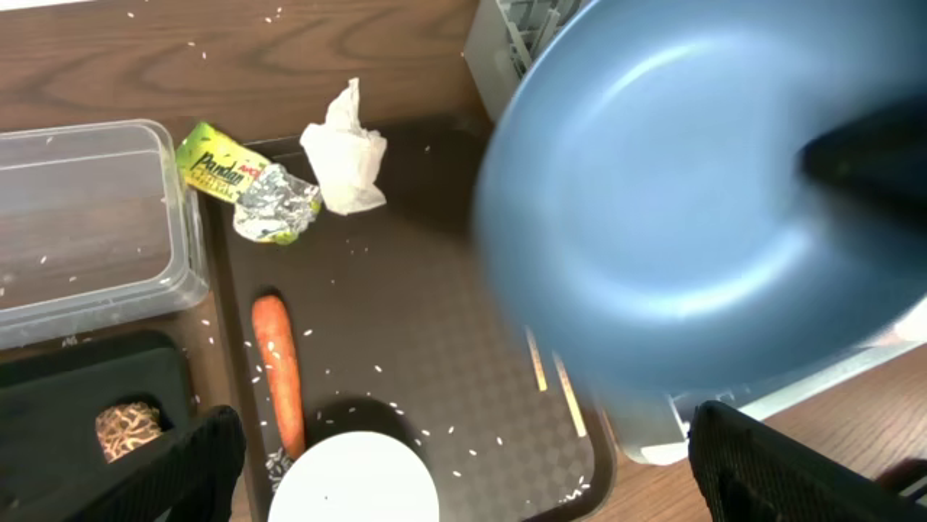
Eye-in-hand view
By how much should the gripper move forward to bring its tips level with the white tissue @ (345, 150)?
14.7 in
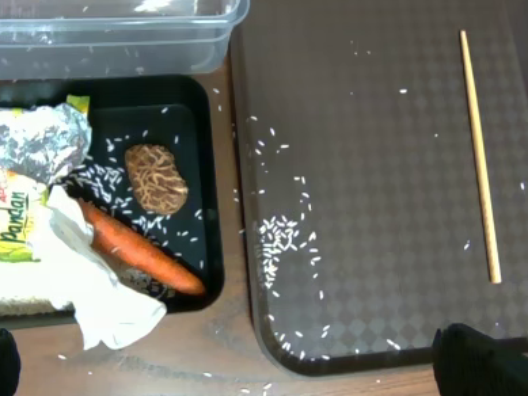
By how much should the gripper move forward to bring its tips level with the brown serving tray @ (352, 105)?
12.9 in
